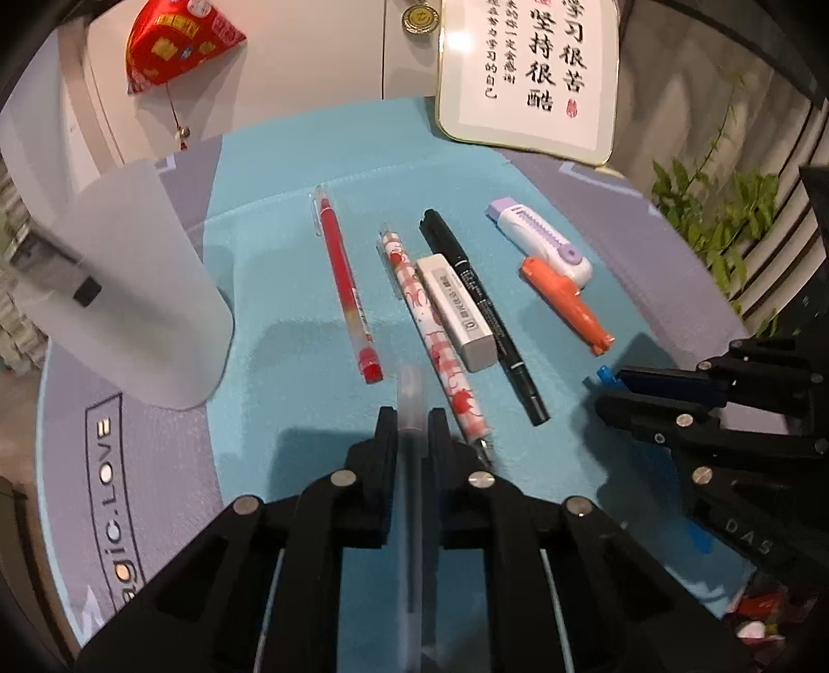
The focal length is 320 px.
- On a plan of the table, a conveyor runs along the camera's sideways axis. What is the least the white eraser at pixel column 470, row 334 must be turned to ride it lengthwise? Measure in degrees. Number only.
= 66
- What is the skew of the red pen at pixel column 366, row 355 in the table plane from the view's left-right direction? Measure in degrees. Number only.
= 70
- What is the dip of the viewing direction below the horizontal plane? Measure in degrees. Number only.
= 60
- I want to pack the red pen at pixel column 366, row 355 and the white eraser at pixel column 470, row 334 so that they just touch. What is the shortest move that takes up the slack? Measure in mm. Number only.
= 32
